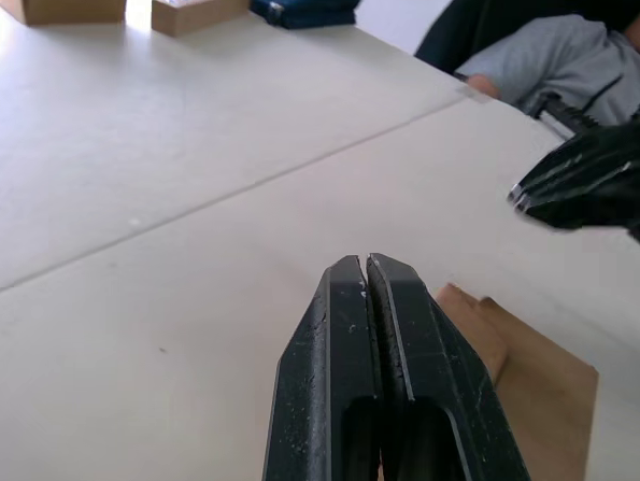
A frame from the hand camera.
Question: I need the actual distance from pixel (549, 72) to the box @ (524, 381), not the on-screen one. (Unit: inches) Use a full sentence.
Answer: The Euclidean distance from pixel (549, 72) to the box @ (524, 381) measures 35.6 in.

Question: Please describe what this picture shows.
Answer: The picture shows a dark gripper above a pale table with brown cardboard items on it, a second dark gripper-like object at the right, and part of a person in grey clothing in the background.

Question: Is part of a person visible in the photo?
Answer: Yes, part of a person is visible at the upper right.

Question: How far back from pixel (0, 289) is pixel (335, 171) along the optical axis? (Unit: inches) Use a full sentence.
Answer: The depth offset of pixel (335, 171) relative to pixel (0, 289) is 5.5 in.

Question: Give the depth of the box @ (524, 381) relative to the camera. (Unit: inches) Use a full sentence.
Answer: From the viewpoint of this photo, the box @ (524, 381) is 6.5 in away.

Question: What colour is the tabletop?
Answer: The tabletop is white.

